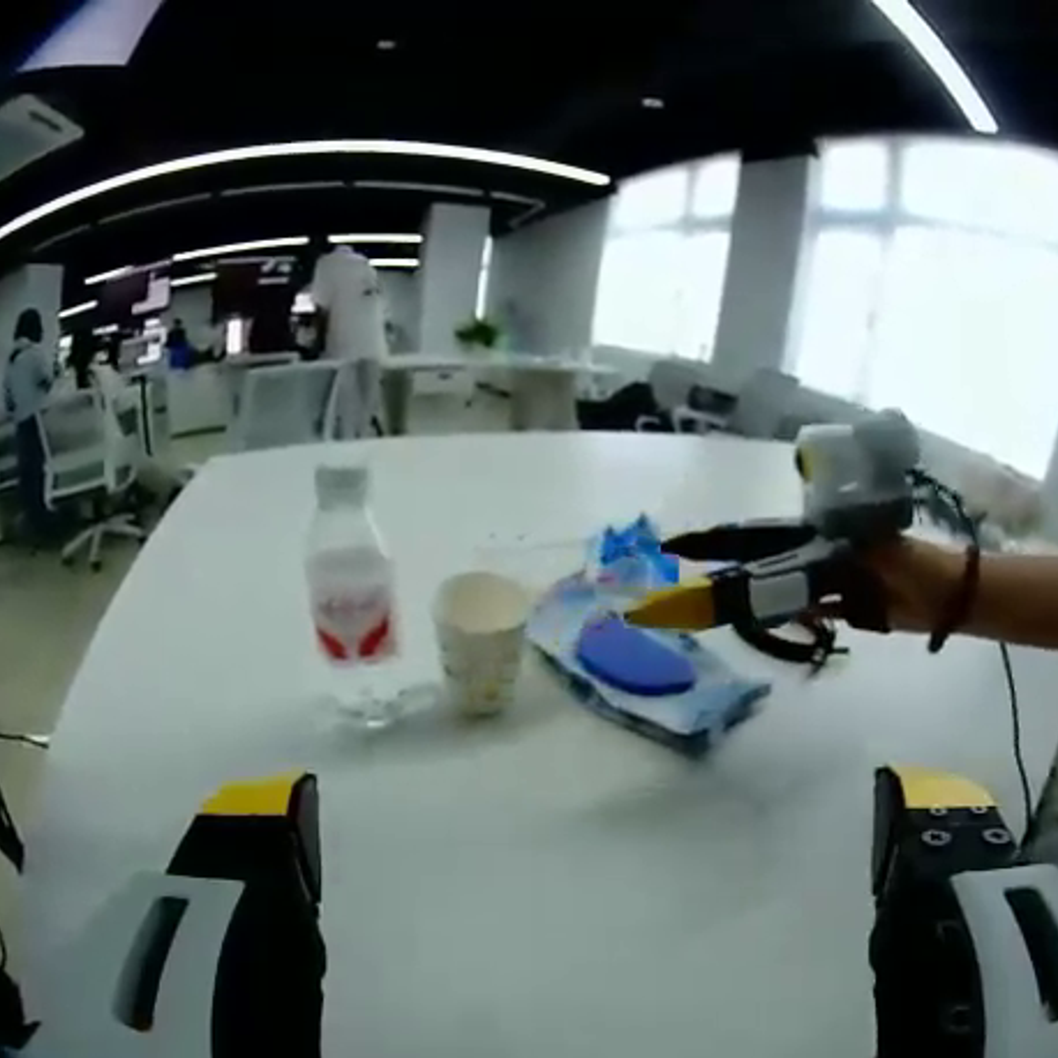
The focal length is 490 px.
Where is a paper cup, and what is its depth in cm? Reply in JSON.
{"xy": [483, 643], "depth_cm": 29.1}
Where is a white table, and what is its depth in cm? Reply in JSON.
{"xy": [555, 925], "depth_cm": 20.0}
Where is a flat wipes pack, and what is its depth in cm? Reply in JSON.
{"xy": [643, 666], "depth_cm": 38.2}
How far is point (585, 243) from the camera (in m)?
4.171
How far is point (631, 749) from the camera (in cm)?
31.8
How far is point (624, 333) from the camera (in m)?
3.965
